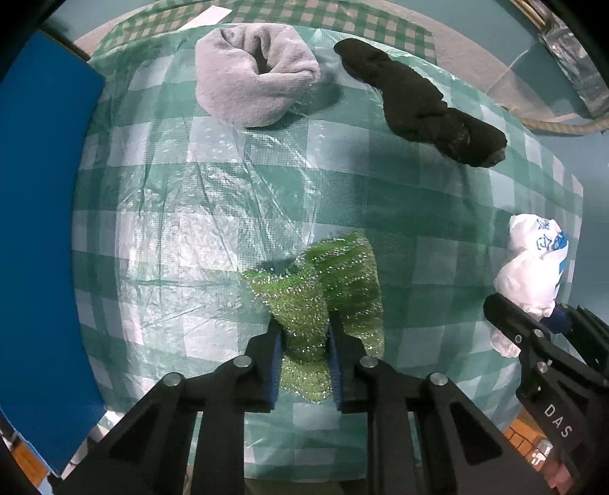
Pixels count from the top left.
Looking through the camera, the checked plastic table cover at 438,213 is about 12.1 cm away.
Of the spot at pixel 261,411 and the spot at pixel 267,204, the one in front from the camera's view is the spot at pixel 261,411.
The distance between the lens and the spot at pixel 285,146 is 11.0 cm.
A string stretched from the spot at pixel 321,335 to the checked plastic table cover at 438,213 would measure 9.6 cm.
Checking the spot at pixel 321,335 against the spot at pixel 349,364, the one with less depth is the spot at pixel 349,364.
